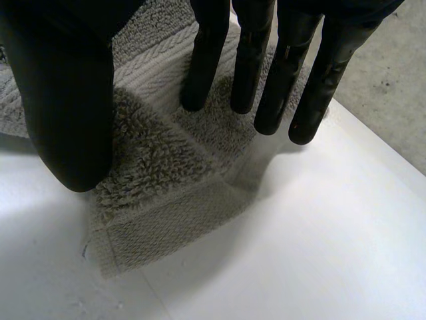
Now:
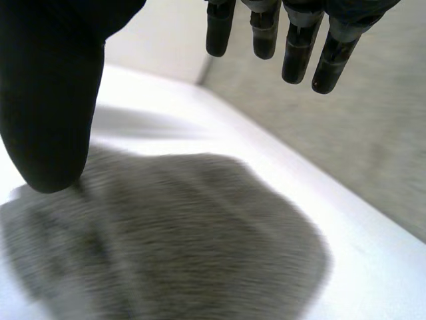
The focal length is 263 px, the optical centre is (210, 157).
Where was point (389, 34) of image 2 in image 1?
out of view
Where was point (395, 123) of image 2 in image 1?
out of view
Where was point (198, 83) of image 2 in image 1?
out of view
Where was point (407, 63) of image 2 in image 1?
out of view
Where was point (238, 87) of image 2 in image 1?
out of view
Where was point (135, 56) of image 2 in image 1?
out of view
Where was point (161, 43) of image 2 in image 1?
out of view
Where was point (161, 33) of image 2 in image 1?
out of view
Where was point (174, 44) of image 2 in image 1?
out of view
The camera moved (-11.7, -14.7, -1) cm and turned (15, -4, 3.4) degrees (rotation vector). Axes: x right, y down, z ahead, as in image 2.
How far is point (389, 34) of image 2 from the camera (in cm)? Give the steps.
Same point in image 1: out of view, so can't triangulate
Depth ≈ 55.8 cm
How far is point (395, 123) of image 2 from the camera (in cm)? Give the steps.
Same point in image 1: out of view, so can't triangulate
Depth ≈ 55.6 cm
